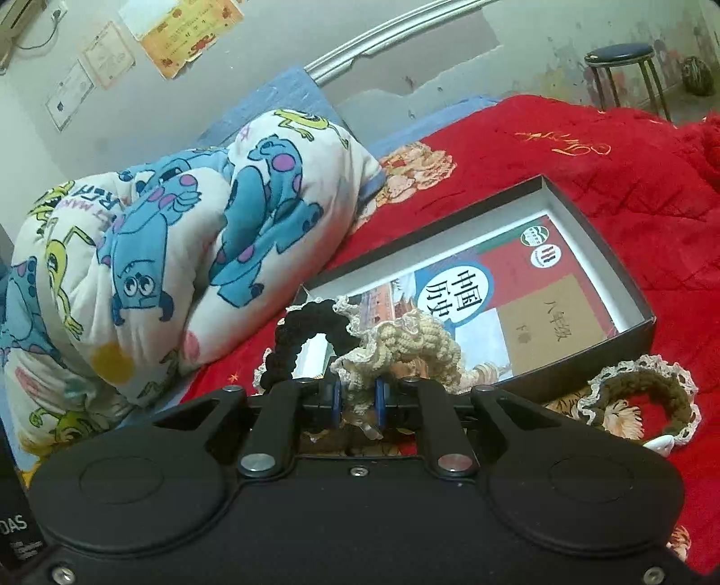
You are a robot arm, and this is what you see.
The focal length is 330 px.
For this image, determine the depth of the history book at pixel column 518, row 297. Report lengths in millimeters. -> 262 mm
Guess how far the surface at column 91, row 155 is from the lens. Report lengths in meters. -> 1.047 m
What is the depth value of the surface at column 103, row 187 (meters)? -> 0.558 m
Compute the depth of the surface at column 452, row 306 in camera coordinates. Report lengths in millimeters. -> 301 mm
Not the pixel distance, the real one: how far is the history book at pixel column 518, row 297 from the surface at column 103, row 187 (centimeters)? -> 78.7 cm
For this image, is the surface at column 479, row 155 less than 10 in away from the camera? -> No
